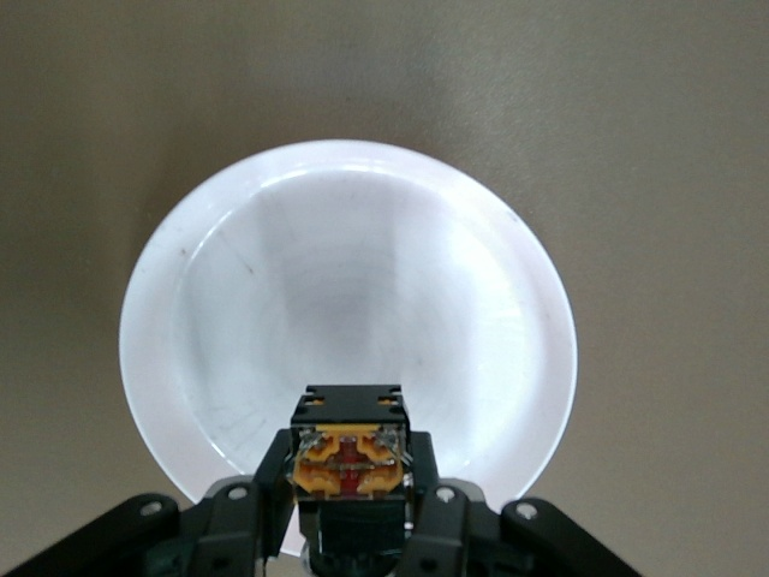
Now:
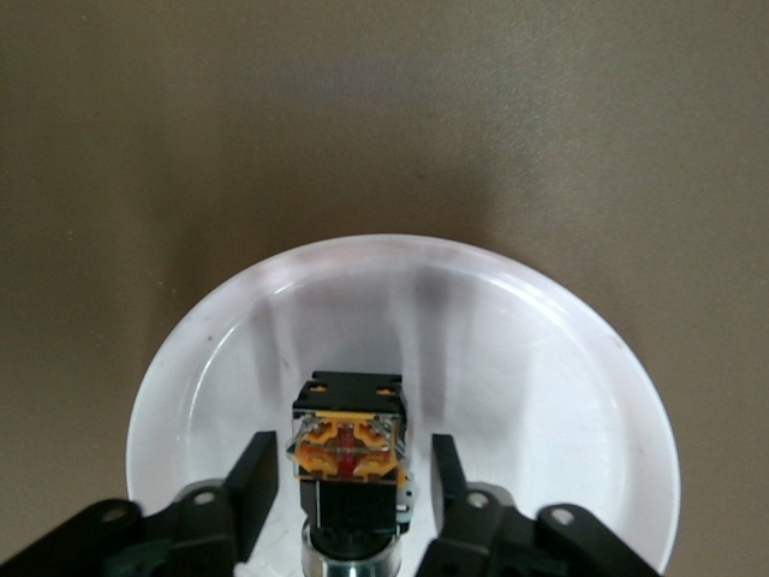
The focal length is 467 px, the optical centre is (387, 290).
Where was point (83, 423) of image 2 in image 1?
[77, 344]
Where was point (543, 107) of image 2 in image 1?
[451, 30]
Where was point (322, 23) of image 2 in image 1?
out of view
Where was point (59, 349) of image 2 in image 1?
[51, 277]
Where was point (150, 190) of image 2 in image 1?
[122, 125]
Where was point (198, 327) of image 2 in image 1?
[173, 239]
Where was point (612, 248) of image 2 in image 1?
[520, 149]
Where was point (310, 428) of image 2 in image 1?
moved
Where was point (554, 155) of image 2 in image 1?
[464, 71]
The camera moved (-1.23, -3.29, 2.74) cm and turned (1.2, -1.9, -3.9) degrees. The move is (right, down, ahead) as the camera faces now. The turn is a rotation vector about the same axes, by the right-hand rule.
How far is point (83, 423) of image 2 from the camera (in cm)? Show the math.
In image 1: (77, 344)
Lens distortion: small
Corrected for the turn = (77, 344) rotated by (-1.2, 1.9, 3.9) degrees = (95, 332)
Parallax in y = 332 − 423 = -91 px
Pixels from centre = 332 − 290 = 42 px
Depth = (focal length × move down − pixels from centre × move ahead) ÷ parallax = (467 × (-3.29) − 42 × 2.74) ÷ (-91) = (-1536.43 − 115.08) ÷ (-91) = -1651.51 ÷ (-91) = 18.1 cm
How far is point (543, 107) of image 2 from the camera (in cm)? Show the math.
In image 1: (451, 30)
Lens distortion: small
Corrected for the turn = (451, 30) rotated by (-1.2, 1.9, 3.9) degrees = (483, 47)
Parallax in x = 483 − 543 = -60 px
Pixels from centre = 483 − 387 = 96 px
Depth = (focal length × move right − pixels from centre × move ahead) ÷ parallax = (467 × (-1.23) − 96 × 2.74) ÷ (-60) = (-574.41 − 263.04) ÷ (-60) = -837.45 ÷ (-60) = 14.0 cm
